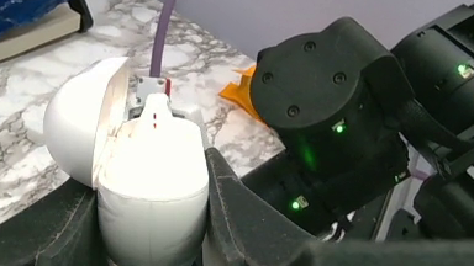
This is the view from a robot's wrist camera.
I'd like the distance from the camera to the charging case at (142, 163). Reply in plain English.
10.3 centimeters from the camera.
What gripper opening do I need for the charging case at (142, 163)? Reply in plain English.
Probably around 4.7 centimeters.
